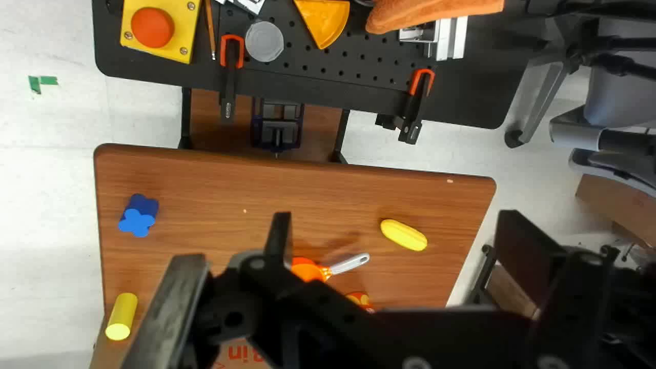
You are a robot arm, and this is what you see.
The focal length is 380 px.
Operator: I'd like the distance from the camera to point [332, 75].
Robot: 50.1cm
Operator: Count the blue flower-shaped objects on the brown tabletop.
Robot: One
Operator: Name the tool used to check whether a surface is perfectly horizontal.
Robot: A spirit level
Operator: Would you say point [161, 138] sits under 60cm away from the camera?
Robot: no
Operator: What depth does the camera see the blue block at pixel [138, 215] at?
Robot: 46.4cm
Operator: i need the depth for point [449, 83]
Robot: 54.4cm
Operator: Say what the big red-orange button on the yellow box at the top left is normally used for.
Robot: Stopping a machine in an emergency
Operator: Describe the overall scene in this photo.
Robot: The camera looks down on a brown wood-grain tabletop beside a black surface with rows of holes, with a pale floor around them. Small, colourful objects are scattered on both surfaces, including a blue flower-shaped piece and a yellow cylinder. Dark gripper parts fill much of the lower part of the view, and part of a chair shows at the upper right.
